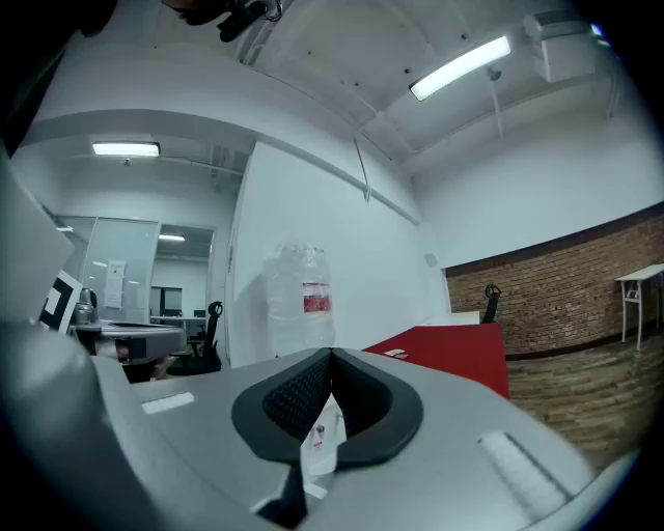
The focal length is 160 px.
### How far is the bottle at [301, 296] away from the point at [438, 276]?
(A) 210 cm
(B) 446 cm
(A) 210 cm

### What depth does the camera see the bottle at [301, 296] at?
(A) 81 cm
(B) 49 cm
(B) 49 cm

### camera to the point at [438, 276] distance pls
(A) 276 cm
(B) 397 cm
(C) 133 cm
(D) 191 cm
(D) 191 cm

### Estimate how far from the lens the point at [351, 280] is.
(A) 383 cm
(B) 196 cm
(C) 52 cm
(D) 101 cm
(D) 101 cm

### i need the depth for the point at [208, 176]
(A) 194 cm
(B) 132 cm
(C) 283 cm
(A) 194 cm

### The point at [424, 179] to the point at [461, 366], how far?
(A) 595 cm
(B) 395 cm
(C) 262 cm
(C) 262 cm

